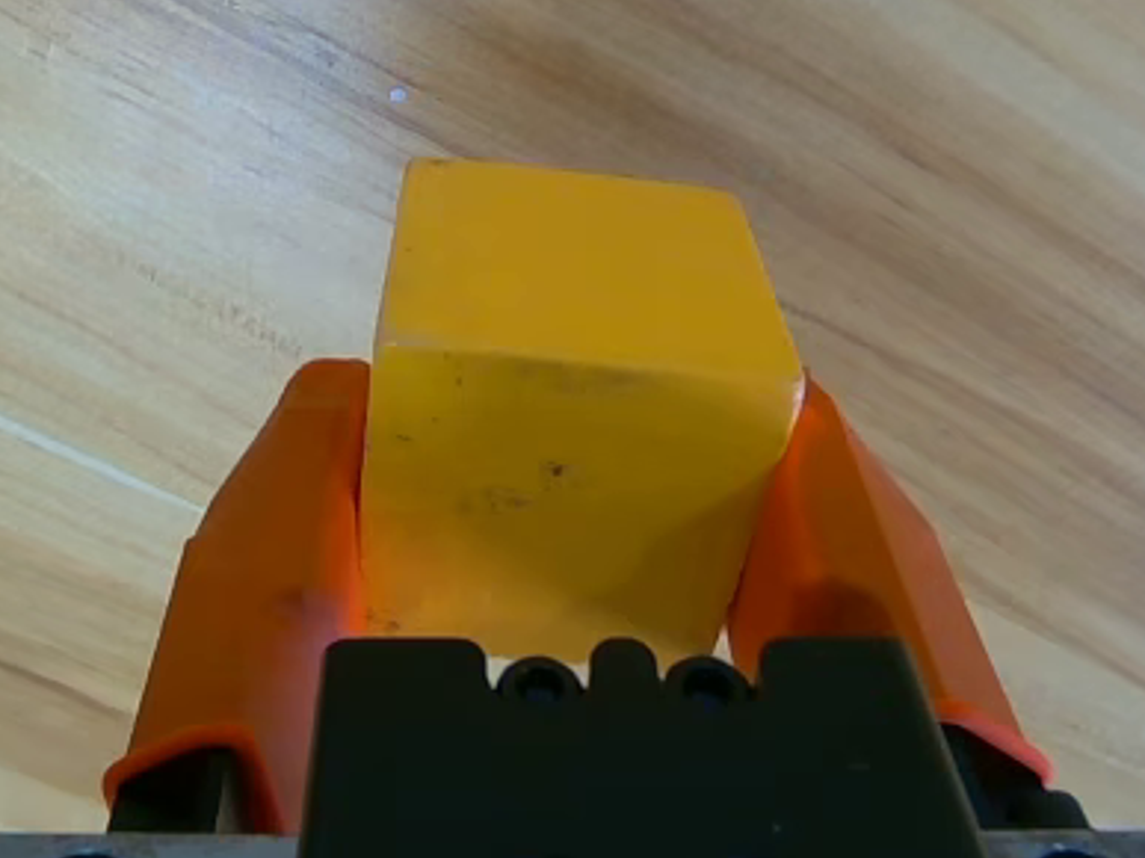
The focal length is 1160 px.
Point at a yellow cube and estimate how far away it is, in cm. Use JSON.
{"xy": [587, 371], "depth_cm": 11.8}
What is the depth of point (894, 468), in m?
0.249
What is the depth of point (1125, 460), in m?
0.250
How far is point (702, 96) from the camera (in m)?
0.215
